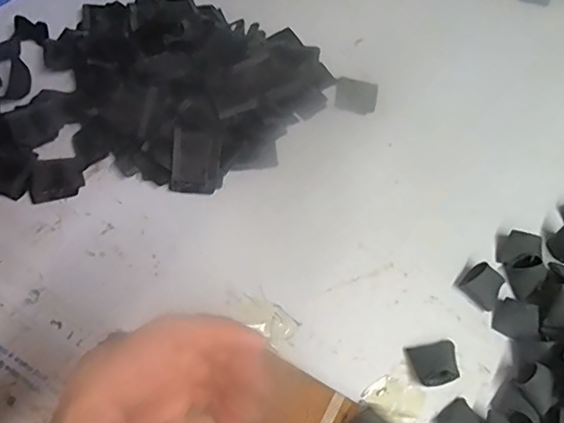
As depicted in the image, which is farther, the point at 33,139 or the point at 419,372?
the point at 33,139

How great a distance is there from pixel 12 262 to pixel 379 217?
0.38m

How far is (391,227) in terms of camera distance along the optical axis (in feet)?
1.76

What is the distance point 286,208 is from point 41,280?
0.830 feet

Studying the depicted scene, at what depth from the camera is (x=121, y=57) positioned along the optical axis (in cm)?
53.4

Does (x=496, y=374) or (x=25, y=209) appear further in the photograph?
(x=25, y=209)

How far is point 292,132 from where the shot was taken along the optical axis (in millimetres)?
577

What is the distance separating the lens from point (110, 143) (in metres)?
0.53

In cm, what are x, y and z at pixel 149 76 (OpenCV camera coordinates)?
(-13.9, -14.2, 52.6)

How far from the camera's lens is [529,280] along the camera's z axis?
0.49 metres

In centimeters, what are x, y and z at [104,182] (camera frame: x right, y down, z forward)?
(-19.3, -3.2, 54.4)

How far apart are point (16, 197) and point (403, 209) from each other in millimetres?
410

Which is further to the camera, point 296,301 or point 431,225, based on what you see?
point 431,225

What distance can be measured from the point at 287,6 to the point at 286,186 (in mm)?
303

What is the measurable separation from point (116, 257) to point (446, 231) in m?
0.35

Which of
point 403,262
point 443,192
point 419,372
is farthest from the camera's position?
point 443,192

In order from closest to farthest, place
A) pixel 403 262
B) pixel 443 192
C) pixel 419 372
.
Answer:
1. pixel 419 372
2. pixel 403 262
3. pixel 443 192

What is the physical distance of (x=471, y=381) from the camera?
462 millimetres

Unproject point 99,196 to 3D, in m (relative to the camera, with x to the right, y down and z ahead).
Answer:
(-0.195, -0.016, 0.536)

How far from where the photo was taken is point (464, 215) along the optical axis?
21.87 inches

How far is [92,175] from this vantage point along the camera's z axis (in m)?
0.55

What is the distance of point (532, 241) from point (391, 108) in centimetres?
22.7

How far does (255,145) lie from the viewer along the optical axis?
0.55 metres
